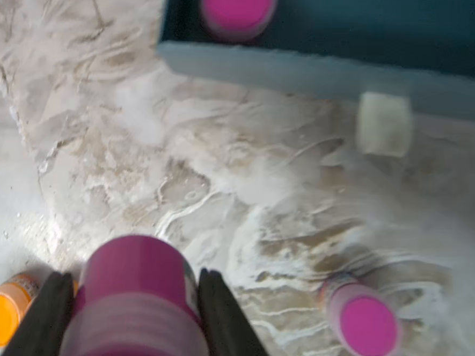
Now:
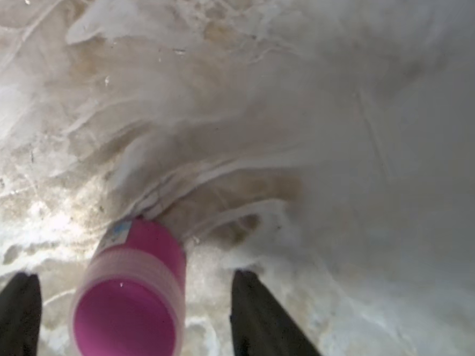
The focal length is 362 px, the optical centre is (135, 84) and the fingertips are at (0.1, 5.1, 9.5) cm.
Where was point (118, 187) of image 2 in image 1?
[338, 252]
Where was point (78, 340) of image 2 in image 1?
[339, 327]
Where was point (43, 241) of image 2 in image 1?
[285, 273]
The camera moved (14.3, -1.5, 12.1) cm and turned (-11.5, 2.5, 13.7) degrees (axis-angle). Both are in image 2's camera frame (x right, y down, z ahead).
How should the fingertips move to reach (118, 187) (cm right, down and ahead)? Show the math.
In image 1: (338, 252)
Lens distortion: small
Without the rotation = (338, 252) rotated by (11.5, -2.5, -13.7) degrees = (330, 122)
Shift in x = 330 - 118 = 212 px
Pixels from centre = 330 - 135 = 195 px
Depth = (focal length * move right - pixels from centre * move ahead) / shift = (362 * 14.3 - 195 * 12.1) / 212 = (5176.6 - 2359.5) / 212 = 2817.1 / 212 = 13.3 cm
Right of the camera: about -0.6 cm
Down from the camera: about 3.5 cm
From the fingertips = (right, down, depth) - fingertips = (-0.6, 3.5, 13.3) - (0.1, 5.1, 9.5) = (-0.7, -1.6, 3.8) cm
Between the fingers? no
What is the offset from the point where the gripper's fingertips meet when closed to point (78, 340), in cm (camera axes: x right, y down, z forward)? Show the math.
In image 1: (339, 327)
Lens distortion: small
Without the rotation = (339, 327) rotated by (11.5, -2.5, -13.7) degrees = (339, 184)
Shift in x = 339 - 78 = 261 px
Pixels from centre = 339 - 135 = 204 px
Depth = (focal length * move right - pixels from centre * move ahead) / shift = (362 * 14.3 - 204 * 12.1) / 261 = (5176.6 - 2468.4) / 261 = 2708.2 / 261 = 10.4 cm
Right of the camera: about -1.7 cm
Down from the camera: about 6.9 cm
From the fingertips = (right, down, depth) - fingertips = (-1.7, 6.9, 10.4) - (0.1, 5.1, 9.5) = (-1.8, 1.8, 0.9) cm
Between the fingers? no
